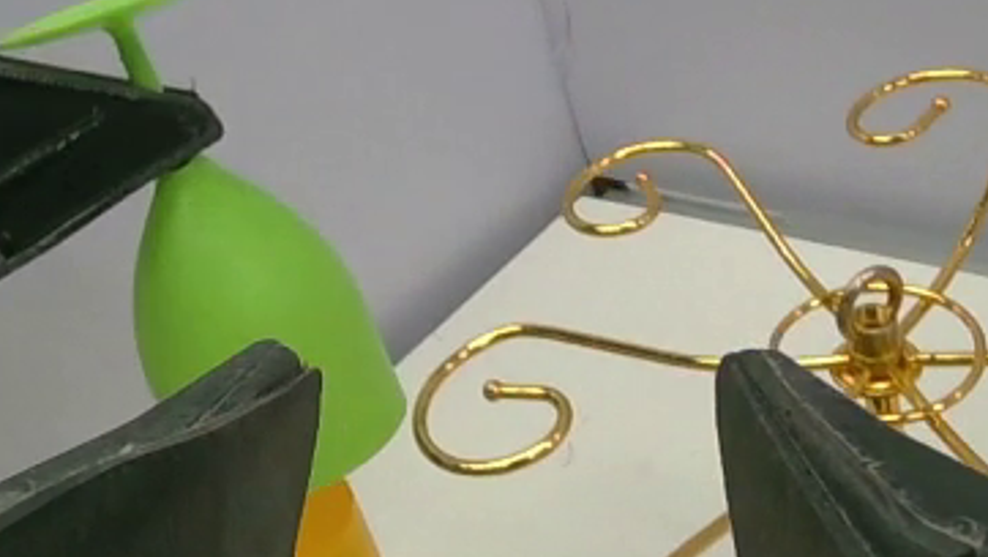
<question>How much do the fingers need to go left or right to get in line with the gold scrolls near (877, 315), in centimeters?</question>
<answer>right 9.6 centimeters</answer>
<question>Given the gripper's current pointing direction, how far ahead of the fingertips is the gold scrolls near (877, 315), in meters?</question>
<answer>roughly 0.090 meters</answer>
